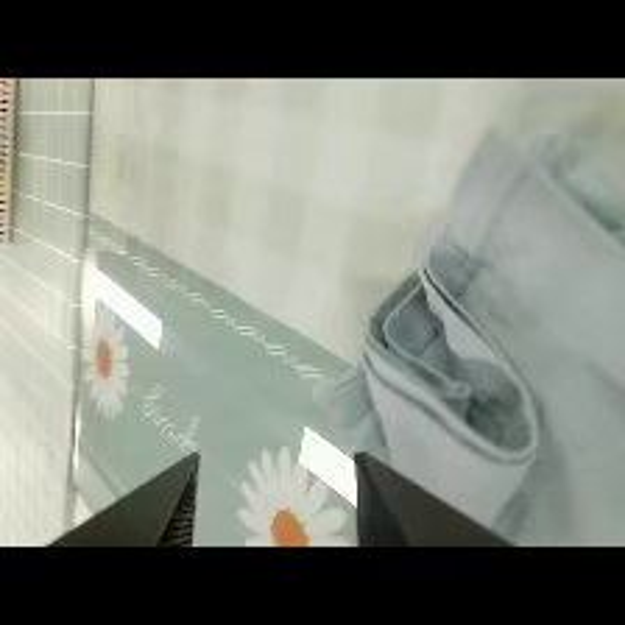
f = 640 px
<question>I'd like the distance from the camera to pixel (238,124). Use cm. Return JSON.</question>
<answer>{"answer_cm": 43.8}</answer>
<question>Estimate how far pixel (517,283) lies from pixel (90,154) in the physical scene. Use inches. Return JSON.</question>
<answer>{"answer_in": 21.2}</answer>
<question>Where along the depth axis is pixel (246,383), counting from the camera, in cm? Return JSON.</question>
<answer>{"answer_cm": 45.6}</answer>
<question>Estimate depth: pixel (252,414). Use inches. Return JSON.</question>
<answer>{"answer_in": 17.9}</answer>
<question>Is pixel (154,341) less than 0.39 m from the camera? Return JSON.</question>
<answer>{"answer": false}</answer>
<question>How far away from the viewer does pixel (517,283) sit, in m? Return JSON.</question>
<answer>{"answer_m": 0.267}</answer>
